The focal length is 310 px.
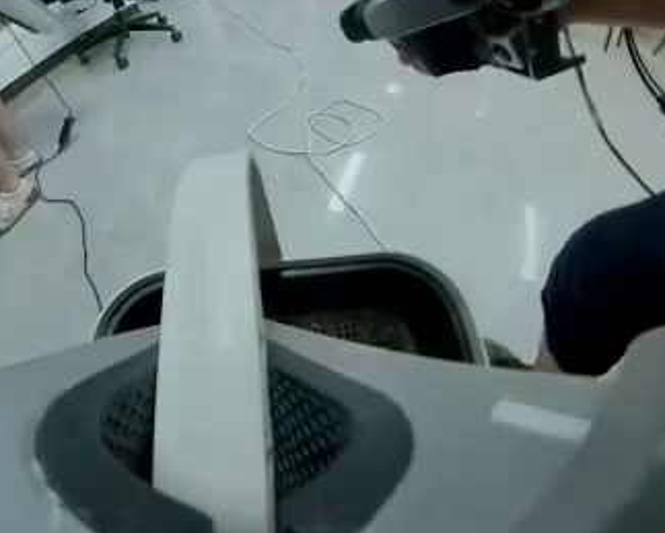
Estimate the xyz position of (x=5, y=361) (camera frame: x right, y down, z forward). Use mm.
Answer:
(-823, 347, 562)

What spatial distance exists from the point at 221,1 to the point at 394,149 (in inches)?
73.44

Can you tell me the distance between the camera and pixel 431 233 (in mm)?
915

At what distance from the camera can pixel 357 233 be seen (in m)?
0.888

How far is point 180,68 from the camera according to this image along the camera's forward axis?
45.99 inches

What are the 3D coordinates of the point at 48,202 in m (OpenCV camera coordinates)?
(-0.978, -0.162, 0.771)

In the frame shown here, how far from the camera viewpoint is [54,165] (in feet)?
2.757

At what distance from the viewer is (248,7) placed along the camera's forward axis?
61.09 inches

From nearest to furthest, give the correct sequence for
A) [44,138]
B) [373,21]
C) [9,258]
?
1. [373,21]
2. [9,258]
3. [44,138]

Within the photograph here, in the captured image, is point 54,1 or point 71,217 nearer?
point 71,217

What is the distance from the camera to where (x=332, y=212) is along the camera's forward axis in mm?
907

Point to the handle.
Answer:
(219,357)

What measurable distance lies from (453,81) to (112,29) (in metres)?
2.011

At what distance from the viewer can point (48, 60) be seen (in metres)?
1.085

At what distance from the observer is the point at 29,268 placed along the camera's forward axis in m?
0.672

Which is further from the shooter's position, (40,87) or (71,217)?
(40,87)

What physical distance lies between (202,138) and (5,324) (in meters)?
0.911

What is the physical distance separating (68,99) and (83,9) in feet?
3.021
